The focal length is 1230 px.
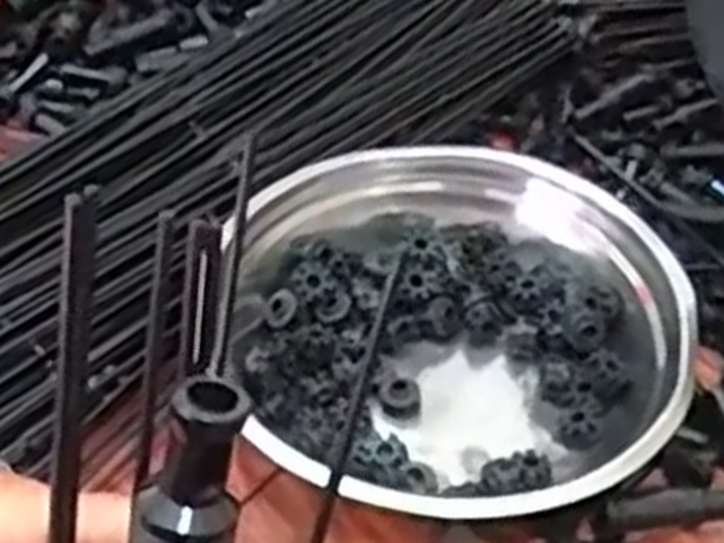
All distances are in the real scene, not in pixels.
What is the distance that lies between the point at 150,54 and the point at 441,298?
282mm

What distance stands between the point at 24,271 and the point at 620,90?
37.3 cm

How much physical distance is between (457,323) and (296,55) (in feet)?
0.679

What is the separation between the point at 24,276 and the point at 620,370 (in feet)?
0.937

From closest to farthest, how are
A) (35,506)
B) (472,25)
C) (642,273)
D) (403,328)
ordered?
(35,506) → (642,273) → (403,328) → (472,25)

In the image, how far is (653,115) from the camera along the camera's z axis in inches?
28.39

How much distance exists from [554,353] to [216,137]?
0.217 m

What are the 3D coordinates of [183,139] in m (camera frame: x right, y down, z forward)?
(-0.097, -0.072, 0.667)

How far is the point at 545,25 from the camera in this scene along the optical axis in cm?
73.6

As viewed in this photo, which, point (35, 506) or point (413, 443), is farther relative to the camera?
point (413, 443)

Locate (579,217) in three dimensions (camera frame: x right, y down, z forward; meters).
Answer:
(0.100, -0.025, 0.568)

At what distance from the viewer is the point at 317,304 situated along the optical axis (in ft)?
1.995

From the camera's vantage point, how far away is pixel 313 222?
62.8 centimetres

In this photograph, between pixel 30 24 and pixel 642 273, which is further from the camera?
pixel 30 24

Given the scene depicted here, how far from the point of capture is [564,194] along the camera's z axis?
0.574 metres

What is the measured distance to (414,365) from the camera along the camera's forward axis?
608mm

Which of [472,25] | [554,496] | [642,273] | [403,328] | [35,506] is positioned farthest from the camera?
[472,25]

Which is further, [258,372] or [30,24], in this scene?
[30,24]

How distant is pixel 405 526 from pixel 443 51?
0.308m

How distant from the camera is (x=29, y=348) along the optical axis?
0.567 m

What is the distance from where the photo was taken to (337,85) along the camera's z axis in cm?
71.0

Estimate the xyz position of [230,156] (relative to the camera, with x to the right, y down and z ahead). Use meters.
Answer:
(-0.071, -0.062, 0.666)

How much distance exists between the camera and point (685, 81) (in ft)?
2.428
